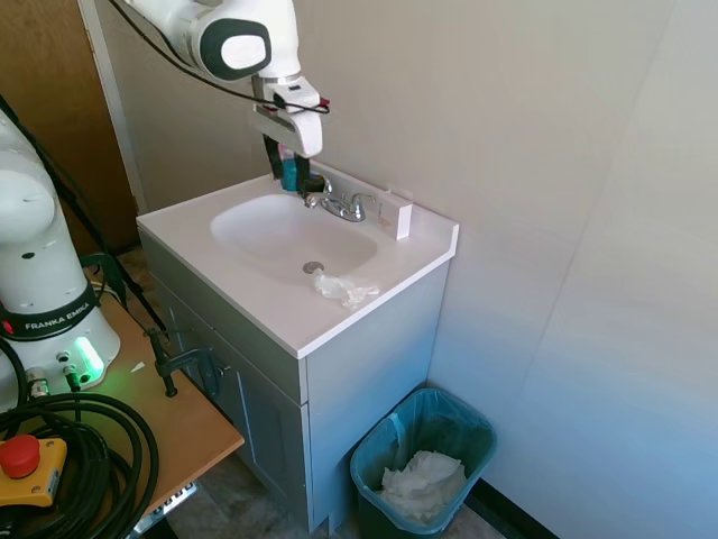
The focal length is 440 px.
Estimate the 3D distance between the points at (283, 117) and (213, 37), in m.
0.179
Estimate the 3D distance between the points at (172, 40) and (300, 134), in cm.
24.7
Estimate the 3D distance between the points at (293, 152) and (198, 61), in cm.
21.5
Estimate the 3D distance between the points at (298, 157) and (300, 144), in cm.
4.5
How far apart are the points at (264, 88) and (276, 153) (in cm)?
16.8
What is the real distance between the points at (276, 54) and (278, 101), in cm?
7.2
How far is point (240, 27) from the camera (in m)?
0.650
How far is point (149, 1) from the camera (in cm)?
66.1
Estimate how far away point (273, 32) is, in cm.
69.7
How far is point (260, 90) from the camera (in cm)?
75.9
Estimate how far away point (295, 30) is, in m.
0.726
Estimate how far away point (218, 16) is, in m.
0.648
